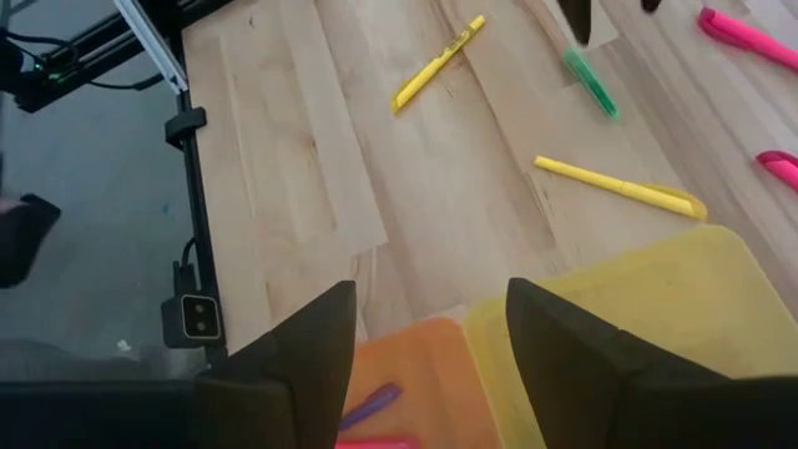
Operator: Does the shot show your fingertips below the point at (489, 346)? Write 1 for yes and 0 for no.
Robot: 0
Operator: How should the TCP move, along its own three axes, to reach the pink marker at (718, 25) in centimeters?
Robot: 27.0 cm right, 9.7 cm up, 29.2 cm forward
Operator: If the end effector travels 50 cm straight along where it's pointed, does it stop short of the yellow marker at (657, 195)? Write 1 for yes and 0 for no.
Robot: 0
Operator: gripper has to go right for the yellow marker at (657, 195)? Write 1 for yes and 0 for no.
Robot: 1
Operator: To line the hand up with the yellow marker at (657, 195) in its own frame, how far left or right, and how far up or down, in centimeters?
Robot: 20.1 cm right, 3.4 cm down
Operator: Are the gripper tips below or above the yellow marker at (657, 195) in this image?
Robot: below
